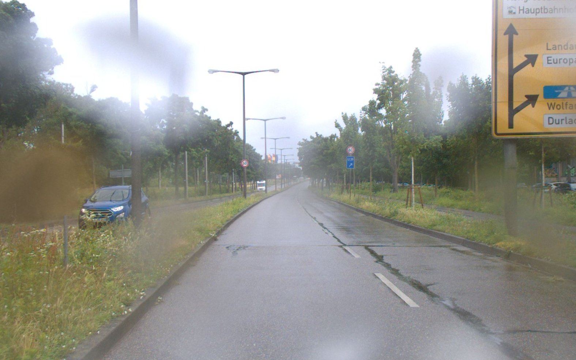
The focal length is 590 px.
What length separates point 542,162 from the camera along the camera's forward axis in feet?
33.0

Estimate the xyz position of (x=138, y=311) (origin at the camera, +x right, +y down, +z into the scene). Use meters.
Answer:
(-1.69, 1.42, 6.71)

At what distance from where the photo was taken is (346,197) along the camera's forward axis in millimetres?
51846

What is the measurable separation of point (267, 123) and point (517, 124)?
3319 cm

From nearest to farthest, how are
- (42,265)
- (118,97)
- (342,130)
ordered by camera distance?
(42,265)
(118,97)
(342,130)

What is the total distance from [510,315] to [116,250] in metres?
5.86

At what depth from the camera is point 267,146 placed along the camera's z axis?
46.9 m

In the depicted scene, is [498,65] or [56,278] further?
[498,65]

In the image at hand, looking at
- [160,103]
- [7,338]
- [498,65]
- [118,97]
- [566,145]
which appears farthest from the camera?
[160,103]

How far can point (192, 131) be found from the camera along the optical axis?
59.4 m

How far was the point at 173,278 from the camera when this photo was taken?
29.6 feet

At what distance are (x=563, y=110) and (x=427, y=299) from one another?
8.49 m

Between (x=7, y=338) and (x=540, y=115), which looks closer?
(x=7, y=338)

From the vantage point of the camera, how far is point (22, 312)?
17.1ft

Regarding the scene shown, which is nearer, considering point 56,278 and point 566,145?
point 56,278

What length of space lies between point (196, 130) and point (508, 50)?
155 ft

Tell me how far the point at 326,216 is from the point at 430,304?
3932cm

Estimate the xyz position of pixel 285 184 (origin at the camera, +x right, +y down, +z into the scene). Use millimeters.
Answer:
(-221, 313, 46665)

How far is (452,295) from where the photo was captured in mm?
8233

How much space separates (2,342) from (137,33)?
10.3 m

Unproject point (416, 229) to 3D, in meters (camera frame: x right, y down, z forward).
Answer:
(4.57, 1.69, 21.06)

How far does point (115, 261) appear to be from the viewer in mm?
8872

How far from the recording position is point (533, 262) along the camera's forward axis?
38.2ft
